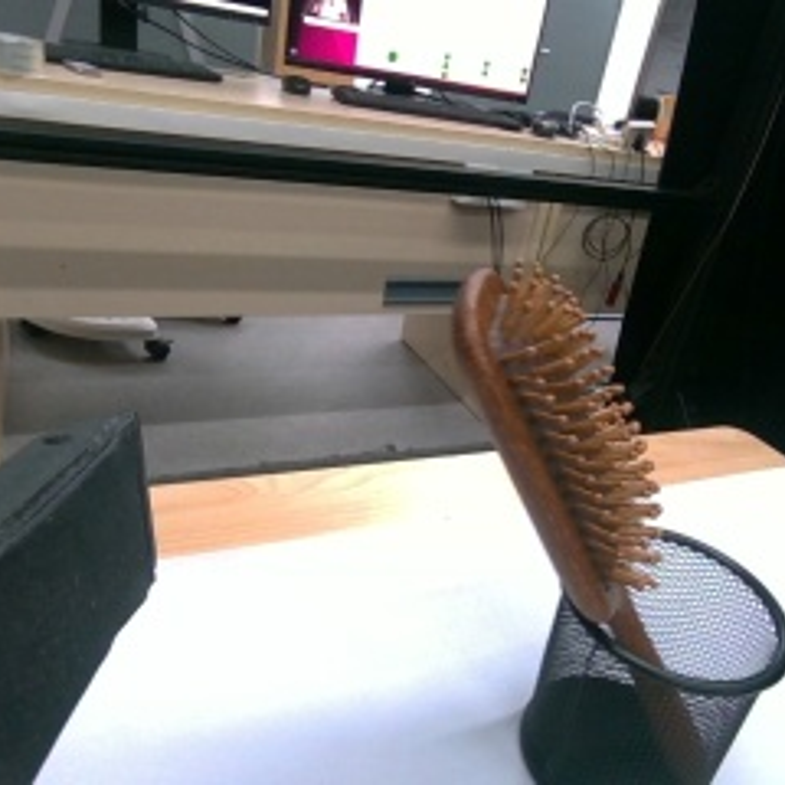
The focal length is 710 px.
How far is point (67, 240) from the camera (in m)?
1.264
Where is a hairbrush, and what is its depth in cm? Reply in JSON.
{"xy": [557, 417], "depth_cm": 22.1}
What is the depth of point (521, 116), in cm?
169.9
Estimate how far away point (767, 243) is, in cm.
141.7
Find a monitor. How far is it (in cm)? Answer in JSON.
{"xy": [439, 44], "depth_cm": 166.3}
